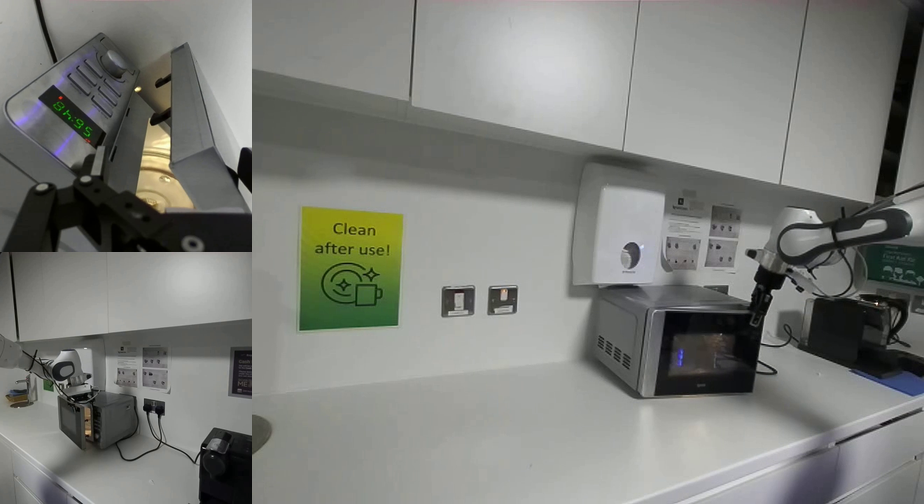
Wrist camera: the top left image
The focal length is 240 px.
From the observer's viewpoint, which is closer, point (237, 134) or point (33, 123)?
point (33, 123)

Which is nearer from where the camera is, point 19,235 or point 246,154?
point 19,235

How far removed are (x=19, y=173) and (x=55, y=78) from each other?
76mm

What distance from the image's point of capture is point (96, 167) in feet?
0.420

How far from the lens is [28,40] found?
0.370 m

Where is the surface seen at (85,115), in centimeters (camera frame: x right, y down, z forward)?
(-3.1, -0.9, 18.6)

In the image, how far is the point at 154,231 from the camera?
7.7 cm

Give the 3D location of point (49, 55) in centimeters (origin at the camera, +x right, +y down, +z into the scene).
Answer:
(-12.0, -11.0, 37.6)

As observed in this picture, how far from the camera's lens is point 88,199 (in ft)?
0.335

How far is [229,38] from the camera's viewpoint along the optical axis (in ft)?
1.062

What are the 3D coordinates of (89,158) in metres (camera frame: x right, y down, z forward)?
(-0.021, 0.019, 0.140)

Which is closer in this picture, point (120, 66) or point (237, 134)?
point (120, 66)

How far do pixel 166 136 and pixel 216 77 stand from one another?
0.113m

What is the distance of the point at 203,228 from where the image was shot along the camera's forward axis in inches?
3.12

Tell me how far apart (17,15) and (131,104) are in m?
0.215

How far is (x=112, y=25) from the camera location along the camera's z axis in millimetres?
339

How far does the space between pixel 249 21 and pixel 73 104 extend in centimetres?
26.4

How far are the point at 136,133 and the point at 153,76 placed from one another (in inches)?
4.57

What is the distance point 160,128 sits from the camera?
0.364 metres

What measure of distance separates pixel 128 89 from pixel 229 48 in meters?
0.163

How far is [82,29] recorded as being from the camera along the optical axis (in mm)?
348

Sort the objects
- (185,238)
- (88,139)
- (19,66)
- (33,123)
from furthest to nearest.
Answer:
1. (19,66)
2. (88,139)
3. (33,123)
4. (185,238)

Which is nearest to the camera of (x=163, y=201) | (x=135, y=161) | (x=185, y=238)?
(x=185, y=238)
